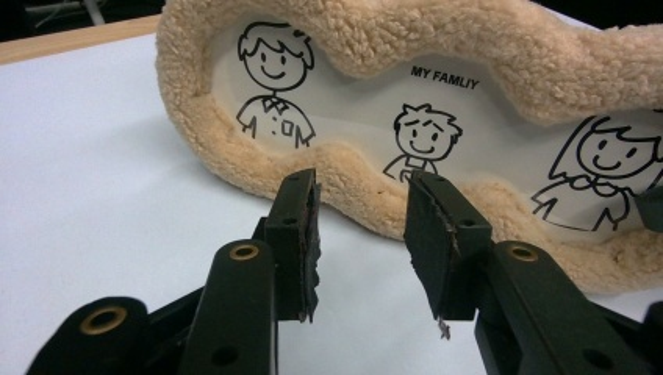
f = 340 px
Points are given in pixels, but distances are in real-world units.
### How far would I have to move to get from point (80, 266) to point (530, 177) in a straight line? Round it.
24 centimeters

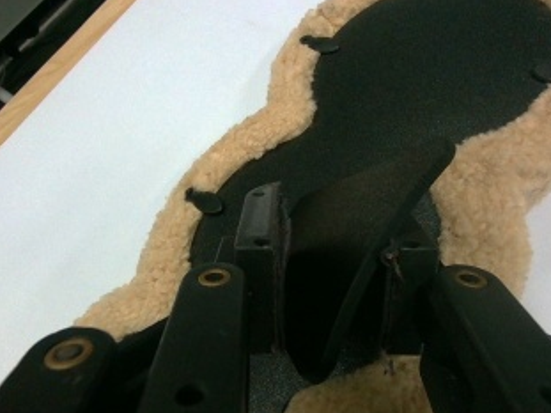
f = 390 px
### How far would I have to move to get from point (481, 48) to point (213, 38) in a straight line? Round it.
17 centimeters

